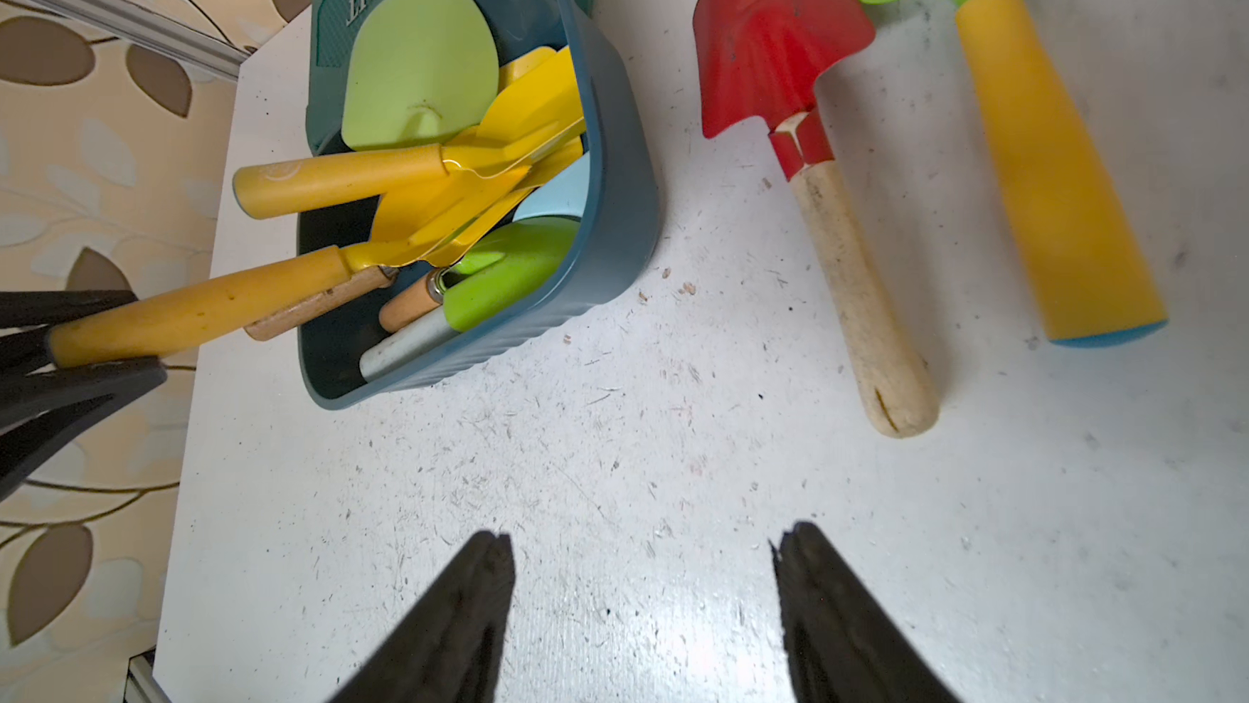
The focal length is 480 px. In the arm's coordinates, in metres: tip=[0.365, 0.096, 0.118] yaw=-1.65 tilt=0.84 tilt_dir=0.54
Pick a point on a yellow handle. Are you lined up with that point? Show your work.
Yellow handle: pixel (1049, 165)
Where the gripper would land if lowered straight down: (790, 473)
Gap right in the image ~ 0.084 m
Gap up in the image ~ 0.090 m
Image right, in the arm's axes = (cos(yaw), sin(yaw)) = (cos(-1.65), sin(-1.65)) = (-0.079, -0.997)
Image up, in the arm's axes = (-sin(yaw), cos(yaw)) = (0.997, -0.079)
Move = gap right * image right + gap up * image up = 0.084 * (-0.079, -0.997) + 0.090 * (0.997, -0.079) = (0.083, -0.091) m
New position = tip + move = (0.365, 0.096) + (0.083, -0.091) = (0.448, 0.005) m
Distance to move = sqrt(0.083**2 + (-0.091)**2) = 0.123 m
Lined up (within 0.02 m)? 0.123 >= 0.02, so no
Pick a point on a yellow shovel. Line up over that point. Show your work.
Yellow shovel: pixel (198, 313)
Where the gripper would land if lowered straight down: (790, 473)
Gap right in the image ~ -0.206 m
Gap up in the image ~ 0.057 m
Image right, in the arm's axes = (cos(yaw), sin(yaw)) = (cos(-1.65), sin(-1.65)) = (-0.079, -0.997)
Image up, in the arm's axes = (-sin(yaw), cos(yaw)) = (0.997, -0.079)
Move = gap right * image right + gap up * image up = -0.206 * (-0.079, -0.997) + 0.057 * (0.997, -0.079) = (0.073, 0.201) m
New position = tip + move = (0.365, 0.096) + (0.073, 0.201) = (0.438, 0.297) m
Distance to move = sqrt(0.073**2 + 0.201**2) = 0.214 m
Lined up already (within 0.02 m)? 0.214 >= 0.02, so no
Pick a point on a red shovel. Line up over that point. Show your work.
Red shovel: pixel (774, 30)
Where the gripper would land if lowered straight down: (790, 473)
Gap right in the image ~ 0.011 m (measured parallel to the ground, though from here the point appears left of the landing spot)
Gap up in the image ~ 0.157 m
Image right, in the arm's axes = (cos(yaw), sin(yaw)) = (cos(-1.65), sin(-1.65)) = (-0.079, -0.997)
Image up, in the arm's axes = (-sin(yaw), cos(yaw)) = (0.997, -0.079)
Move = gap right * image right + gap up * image up = 0.011 * (-0.079, -0.997) + 0.157 * (0.997, -0.079) = (0.156, -0.023) m
New position = tip + move = (0.365, 0.096) + (0.156, -0.023) = (0.521, 0.073) m
Distance to move = sqrt(0.156**2 + (-0.023)**2) = 0.158 m
Lined up already (within 0.02 m)? 0.158 >= 0.02, so no
